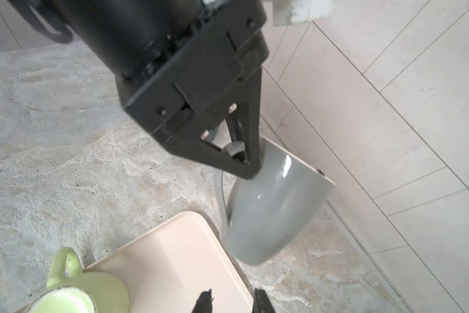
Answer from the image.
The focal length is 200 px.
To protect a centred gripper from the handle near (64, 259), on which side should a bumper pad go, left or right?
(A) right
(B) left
(B) left
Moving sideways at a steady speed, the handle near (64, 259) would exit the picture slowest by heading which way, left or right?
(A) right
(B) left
(A) right
